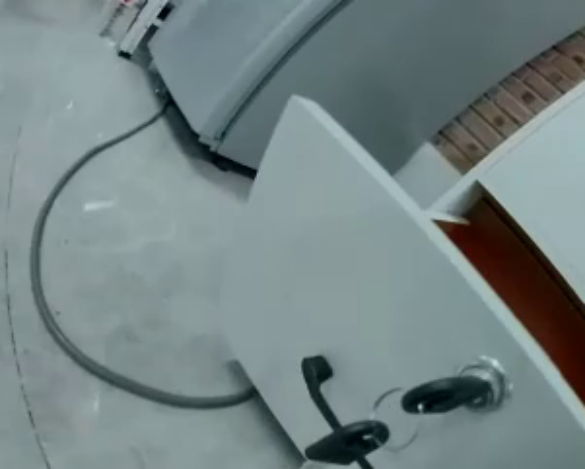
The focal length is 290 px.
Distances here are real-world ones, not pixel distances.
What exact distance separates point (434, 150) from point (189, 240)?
72.8 cm

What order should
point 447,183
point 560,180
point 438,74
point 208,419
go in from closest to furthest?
point 208,419, point 560,180, point 438,74, point 447,183

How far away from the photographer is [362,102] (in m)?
0.616

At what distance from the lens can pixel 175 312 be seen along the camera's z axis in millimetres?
266

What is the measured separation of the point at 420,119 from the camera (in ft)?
2.401

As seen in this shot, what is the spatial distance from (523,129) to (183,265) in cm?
37.4

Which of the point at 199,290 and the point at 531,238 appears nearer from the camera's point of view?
the point at 531,238

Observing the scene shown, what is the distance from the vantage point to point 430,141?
0.854 metres

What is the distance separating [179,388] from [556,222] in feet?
1.168

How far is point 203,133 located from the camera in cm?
50.6

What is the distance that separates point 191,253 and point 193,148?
31.0 cm

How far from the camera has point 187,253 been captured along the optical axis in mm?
344

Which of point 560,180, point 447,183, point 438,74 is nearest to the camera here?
point 560,180

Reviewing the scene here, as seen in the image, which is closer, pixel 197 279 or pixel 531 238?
pixel 531 238

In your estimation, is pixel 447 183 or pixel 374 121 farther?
pixel 447 183

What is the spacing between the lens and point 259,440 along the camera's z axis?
0.194 meters

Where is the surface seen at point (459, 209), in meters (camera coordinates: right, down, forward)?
(0.179, -0.039, 0.305)

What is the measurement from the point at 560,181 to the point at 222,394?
363mm

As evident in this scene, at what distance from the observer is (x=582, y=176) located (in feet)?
0.681

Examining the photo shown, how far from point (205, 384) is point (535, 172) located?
35.6cm

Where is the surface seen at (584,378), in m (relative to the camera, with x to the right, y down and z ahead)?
(0.315, 0.140, 0.188)

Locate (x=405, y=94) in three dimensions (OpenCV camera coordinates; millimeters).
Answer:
(219, -324, 646)

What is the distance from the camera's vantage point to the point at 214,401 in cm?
20.9
